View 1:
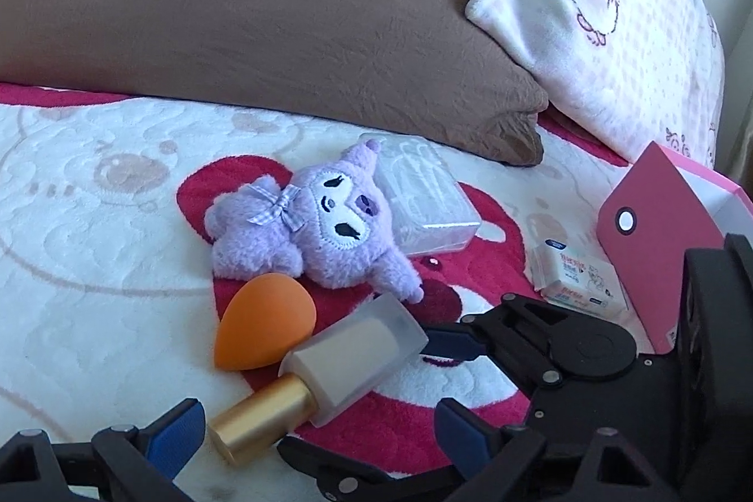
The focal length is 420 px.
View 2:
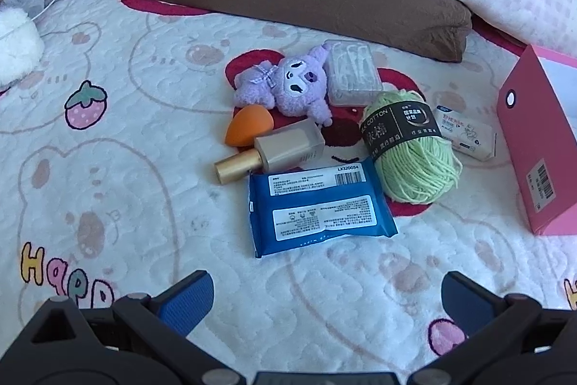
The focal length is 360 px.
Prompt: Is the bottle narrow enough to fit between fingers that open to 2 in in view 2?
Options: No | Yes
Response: Yes

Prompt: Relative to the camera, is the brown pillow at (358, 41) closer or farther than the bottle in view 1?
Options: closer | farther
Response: farther

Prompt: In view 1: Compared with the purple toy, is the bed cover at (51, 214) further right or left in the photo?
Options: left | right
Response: left

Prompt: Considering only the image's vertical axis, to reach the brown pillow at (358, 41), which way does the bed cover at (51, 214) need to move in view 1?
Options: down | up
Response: up

